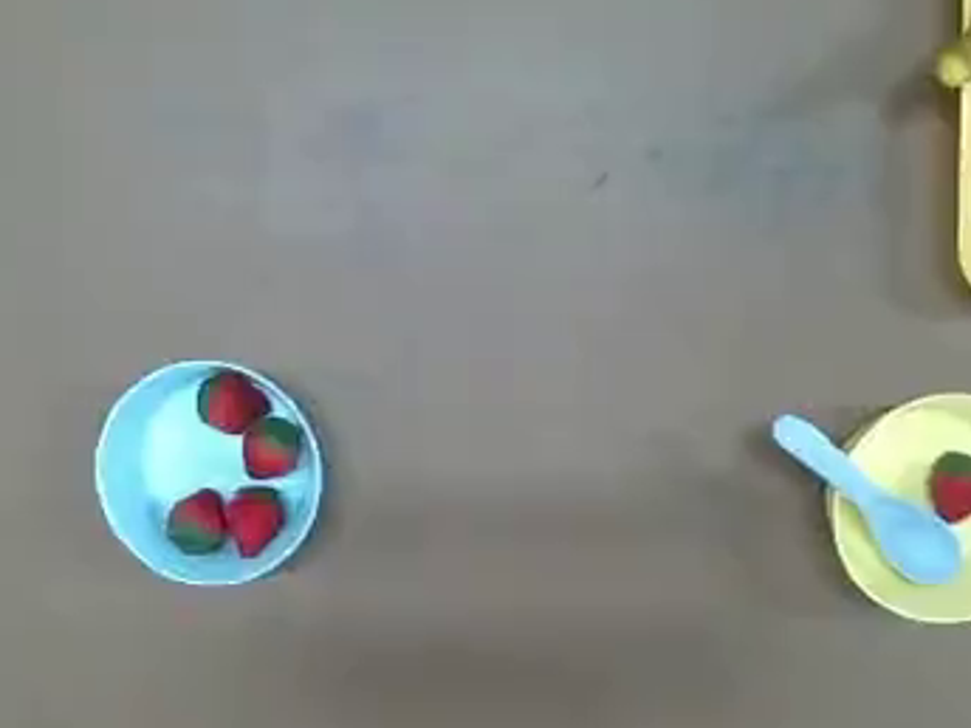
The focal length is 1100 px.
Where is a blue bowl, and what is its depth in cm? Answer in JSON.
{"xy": [136, 475], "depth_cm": 59.8}
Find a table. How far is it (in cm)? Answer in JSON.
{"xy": [436, 280], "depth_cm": 59.4}
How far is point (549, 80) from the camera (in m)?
0.574
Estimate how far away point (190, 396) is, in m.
0.597
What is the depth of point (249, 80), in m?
0.583
